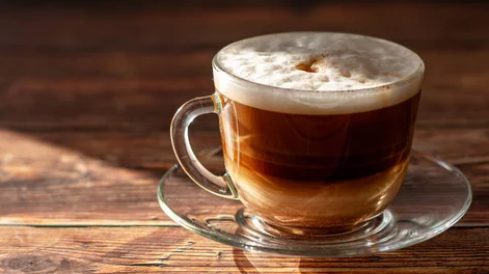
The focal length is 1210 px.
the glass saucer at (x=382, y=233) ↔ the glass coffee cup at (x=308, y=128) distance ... 6.6 cm
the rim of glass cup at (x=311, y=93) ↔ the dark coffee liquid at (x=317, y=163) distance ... 3.4 cm
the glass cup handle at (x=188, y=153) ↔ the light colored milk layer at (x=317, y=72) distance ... 7.5 cm
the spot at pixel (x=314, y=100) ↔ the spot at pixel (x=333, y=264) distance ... 7.5 cm
